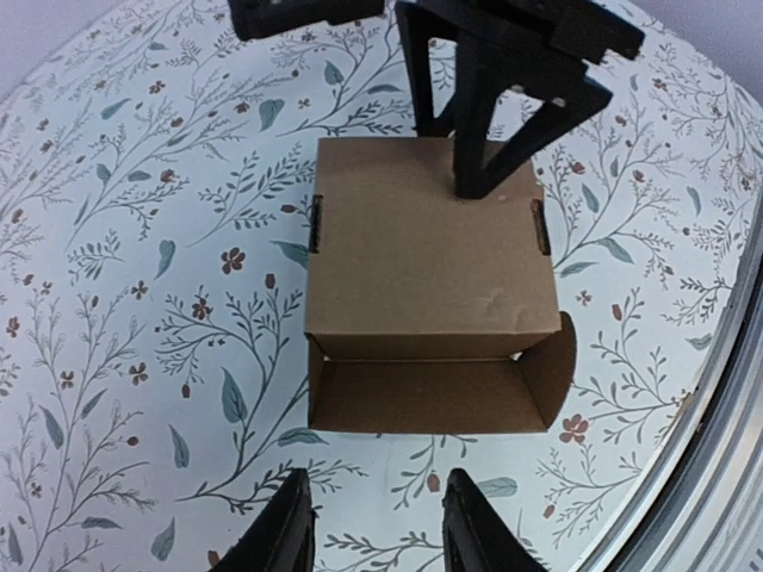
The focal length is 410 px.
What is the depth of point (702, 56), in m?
0.33
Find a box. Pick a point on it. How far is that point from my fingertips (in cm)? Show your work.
Where the fingertips would meet: pixel (379, 490), depth ≈ 9.3 cm
Box: pixel (430, 285), depth ≈ 17.0 cm
Ahead = object depth - fingertip depth = 17.0 - 9.3 = 7.7 cm
Right of the fingertips ≈ 2.2 cm
Down from the fingertips ≈ -5.0 cm
Distance = sqrt(ahead^2 + right^2 + down^2) = sqrt(7.7^2 + 2.2^2 + (-5.0)^2) = 9.4 cm
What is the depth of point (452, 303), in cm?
16.8
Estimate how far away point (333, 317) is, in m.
0.17
